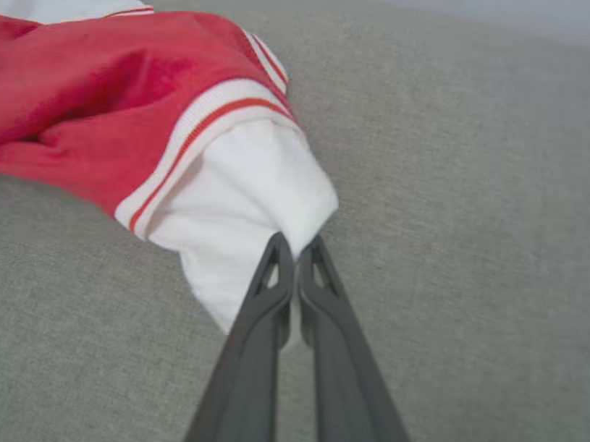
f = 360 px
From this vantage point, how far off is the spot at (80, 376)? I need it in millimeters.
About 182 mm.
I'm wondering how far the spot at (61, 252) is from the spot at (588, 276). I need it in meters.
Approximately 0.308 m.
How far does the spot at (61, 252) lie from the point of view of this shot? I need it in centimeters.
20.4 cm from the camera.
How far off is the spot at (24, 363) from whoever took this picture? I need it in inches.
It's about 7.3 in away.
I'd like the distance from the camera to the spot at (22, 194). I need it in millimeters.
Roughly 218 mm.
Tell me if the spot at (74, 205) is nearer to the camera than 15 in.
yes
